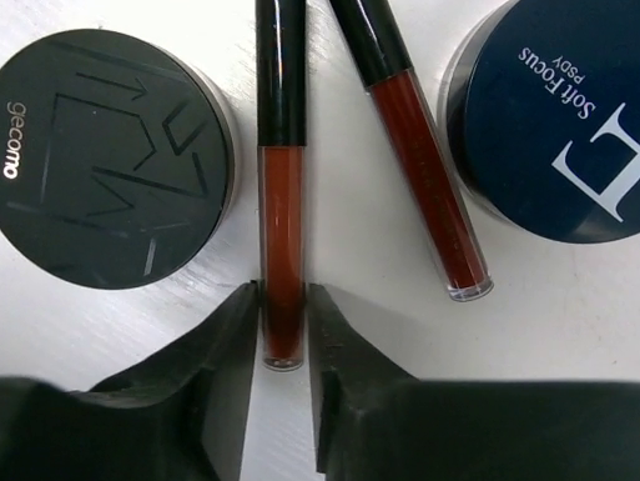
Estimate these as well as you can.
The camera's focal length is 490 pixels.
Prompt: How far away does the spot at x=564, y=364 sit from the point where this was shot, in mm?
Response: It's about 158 mm away.

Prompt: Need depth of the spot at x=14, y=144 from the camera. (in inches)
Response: The camera is 4.4 in from the spot at x=14, y=144.

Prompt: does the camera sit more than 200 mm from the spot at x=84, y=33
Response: No.

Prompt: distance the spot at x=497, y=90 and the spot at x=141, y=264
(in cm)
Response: About 9.4 cm apart.

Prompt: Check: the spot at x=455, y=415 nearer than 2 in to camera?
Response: Yes.

